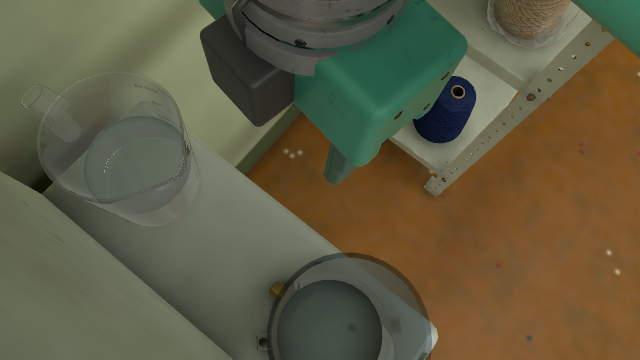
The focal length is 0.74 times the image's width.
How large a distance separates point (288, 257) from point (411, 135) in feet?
2.702

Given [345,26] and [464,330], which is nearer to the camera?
[345,26]

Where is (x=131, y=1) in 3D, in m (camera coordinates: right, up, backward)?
(-0.213, 0.202, -0.536)

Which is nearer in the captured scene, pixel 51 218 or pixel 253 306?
pixel 51 218

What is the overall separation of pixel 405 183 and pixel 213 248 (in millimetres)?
944

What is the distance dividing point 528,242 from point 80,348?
1.369 metres

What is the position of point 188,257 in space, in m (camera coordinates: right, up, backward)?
(-0.144, -0.085, -0.518)

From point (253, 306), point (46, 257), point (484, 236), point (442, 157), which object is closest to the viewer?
point (46, 257)

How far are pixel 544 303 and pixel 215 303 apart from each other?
1108 millimetres

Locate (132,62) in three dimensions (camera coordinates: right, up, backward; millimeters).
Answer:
(-240, 150, -608)

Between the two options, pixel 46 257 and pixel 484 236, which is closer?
pixel 46 257

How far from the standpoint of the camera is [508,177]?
141.7cm

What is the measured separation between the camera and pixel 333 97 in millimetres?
168

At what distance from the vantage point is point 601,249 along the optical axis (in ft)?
4.493

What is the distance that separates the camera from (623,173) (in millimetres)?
1447

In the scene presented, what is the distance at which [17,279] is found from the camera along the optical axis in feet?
0.662

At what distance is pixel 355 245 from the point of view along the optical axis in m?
1.324

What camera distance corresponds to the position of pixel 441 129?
1.194 meters

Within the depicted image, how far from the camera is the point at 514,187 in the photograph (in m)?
1.409

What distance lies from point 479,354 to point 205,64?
1.017 meters

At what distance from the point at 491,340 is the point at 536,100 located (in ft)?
2.408

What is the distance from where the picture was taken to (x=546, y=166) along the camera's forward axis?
143.7cm

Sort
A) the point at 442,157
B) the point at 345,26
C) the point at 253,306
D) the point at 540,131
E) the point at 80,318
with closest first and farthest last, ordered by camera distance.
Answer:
the point at 345,26 → the point at 80,318 → the point at 253,306 → the point at 442,157 → the point at 540,131
